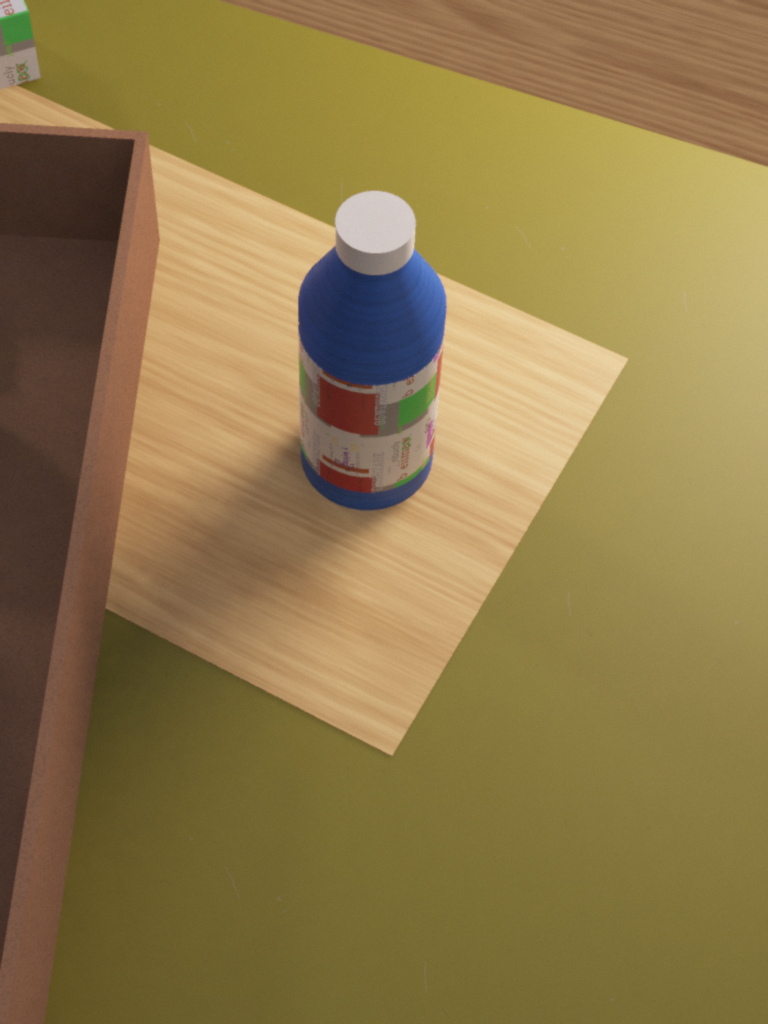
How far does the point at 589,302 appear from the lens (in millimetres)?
898

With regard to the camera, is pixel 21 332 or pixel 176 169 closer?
pixel 21 332

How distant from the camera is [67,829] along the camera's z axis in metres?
0.741

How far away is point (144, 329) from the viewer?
34.41 inches

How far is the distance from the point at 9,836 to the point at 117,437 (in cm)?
17.4

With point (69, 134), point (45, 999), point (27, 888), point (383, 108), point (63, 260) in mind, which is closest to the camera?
point (27, 888)

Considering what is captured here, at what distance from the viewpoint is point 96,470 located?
29.86 inches

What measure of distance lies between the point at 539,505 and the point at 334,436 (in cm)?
10.5

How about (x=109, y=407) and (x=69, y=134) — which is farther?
(x=69, y=134)

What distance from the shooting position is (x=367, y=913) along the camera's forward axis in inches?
29.13

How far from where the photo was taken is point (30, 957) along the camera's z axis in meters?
0.676

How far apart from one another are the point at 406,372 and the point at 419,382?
14 mm

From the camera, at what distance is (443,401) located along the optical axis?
0.865m

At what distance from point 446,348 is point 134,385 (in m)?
0.145

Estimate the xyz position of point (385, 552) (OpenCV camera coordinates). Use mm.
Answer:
(1, 18, 823)

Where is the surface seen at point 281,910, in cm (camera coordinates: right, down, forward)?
(-4.0, 15.5, 73.9)

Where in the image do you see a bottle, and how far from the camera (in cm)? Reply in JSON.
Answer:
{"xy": [370, 358], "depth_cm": 73.8}

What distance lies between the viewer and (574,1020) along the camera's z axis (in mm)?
720
